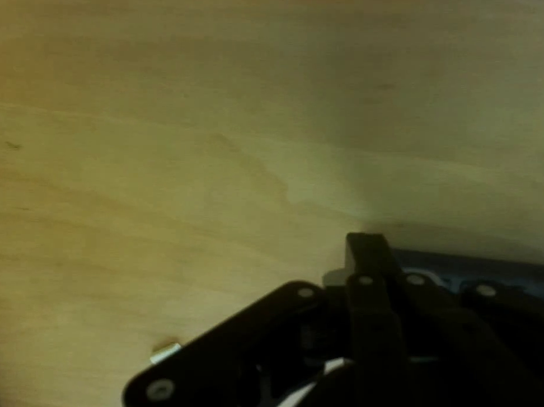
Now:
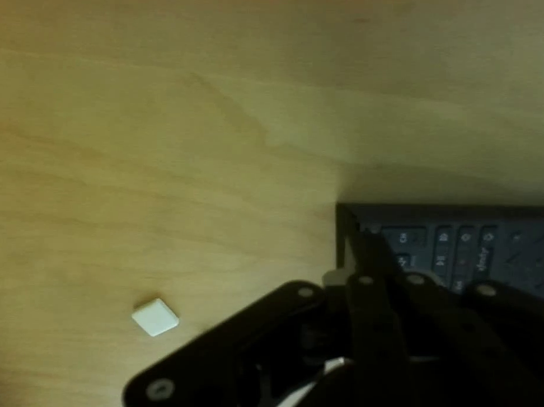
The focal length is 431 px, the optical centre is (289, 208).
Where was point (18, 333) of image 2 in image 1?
[41, 370]
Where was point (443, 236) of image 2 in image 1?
hidden
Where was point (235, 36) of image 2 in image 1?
[258, 99]
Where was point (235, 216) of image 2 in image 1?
[254, 267]
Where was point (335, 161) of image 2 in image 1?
[356, 219]
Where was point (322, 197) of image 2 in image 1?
[343, 253]
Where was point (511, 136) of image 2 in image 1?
[539, 200]
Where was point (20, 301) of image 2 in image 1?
[44, 340]
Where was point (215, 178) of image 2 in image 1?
[235, 231]
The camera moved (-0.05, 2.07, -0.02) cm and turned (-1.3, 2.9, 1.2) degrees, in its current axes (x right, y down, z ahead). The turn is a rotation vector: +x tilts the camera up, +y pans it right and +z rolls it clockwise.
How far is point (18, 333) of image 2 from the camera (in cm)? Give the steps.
In image 1: (41, 370)
Lens distortion: small
Corrected for the turn = (41, 370) rotated by (1.3, -2.9, -1.2) degrees = (17, 369)
Disparity in y = 369 - 333 = 36 px
Pixels from centre = 369 - 208 = 161 px
Depth = (focal length * move down - pixels from centre * move ahead) / disparity = (431 * 2.07 - 161 * (-0.02)) / 36 = (892.17 - (-3.22)) / 36 = 895.39 / 36 = 24.9 cm
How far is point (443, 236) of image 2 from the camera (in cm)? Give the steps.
In image 1: hidden, so can't triangulate
Estimated depth: about 17.9 cm
